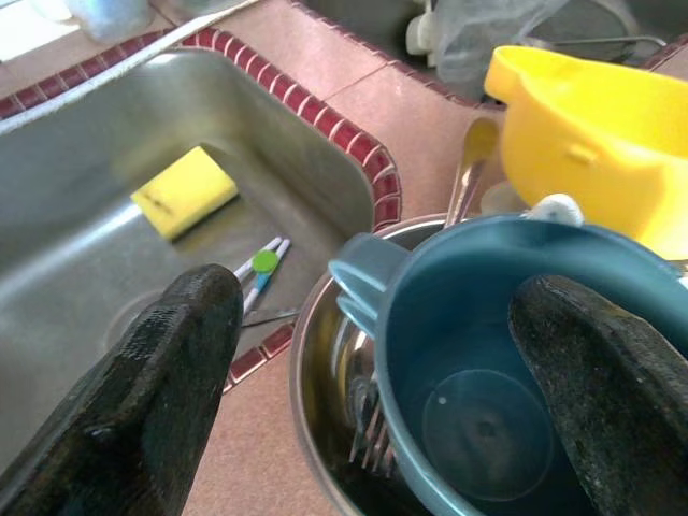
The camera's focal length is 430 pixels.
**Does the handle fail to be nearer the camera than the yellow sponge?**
no

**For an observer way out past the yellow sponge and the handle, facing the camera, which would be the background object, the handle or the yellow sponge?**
the handle

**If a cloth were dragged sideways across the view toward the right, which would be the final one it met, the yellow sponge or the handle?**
the handle

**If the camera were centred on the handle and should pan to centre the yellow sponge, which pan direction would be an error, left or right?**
right

